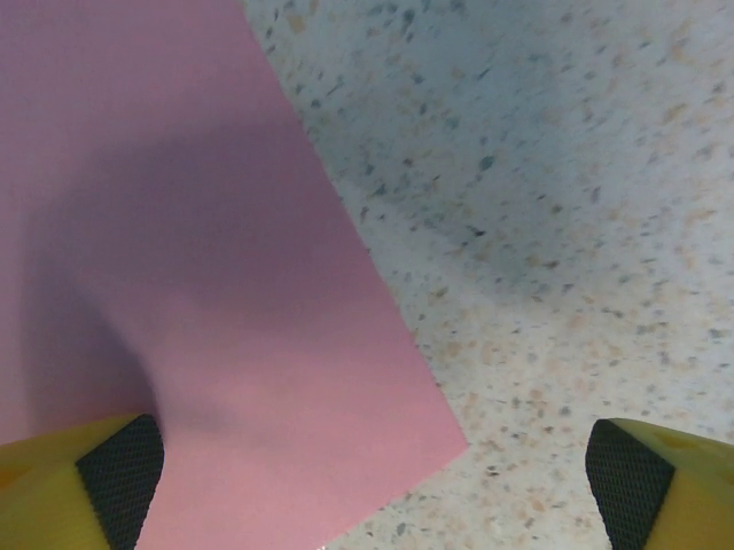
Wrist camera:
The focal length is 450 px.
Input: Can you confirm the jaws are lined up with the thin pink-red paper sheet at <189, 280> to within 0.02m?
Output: No.
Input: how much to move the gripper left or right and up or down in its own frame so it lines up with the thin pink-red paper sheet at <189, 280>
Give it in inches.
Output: Left: 1.5in, up: 1.2in.
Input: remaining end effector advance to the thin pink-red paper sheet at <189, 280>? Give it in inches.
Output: 0.6in.
